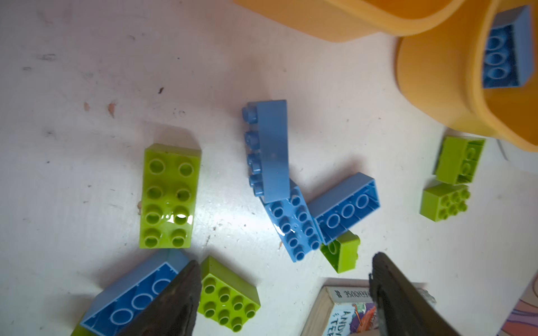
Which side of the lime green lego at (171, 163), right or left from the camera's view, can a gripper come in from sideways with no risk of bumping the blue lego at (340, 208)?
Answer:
Left
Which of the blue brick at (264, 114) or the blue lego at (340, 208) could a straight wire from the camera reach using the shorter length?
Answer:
The blue brick
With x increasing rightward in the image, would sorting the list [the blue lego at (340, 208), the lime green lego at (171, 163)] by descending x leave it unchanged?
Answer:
Yes
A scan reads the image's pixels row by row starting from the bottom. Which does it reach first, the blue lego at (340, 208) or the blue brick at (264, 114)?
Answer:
The blue lego
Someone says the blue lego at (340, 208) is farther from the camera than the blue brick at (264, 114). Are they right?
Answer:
Yes
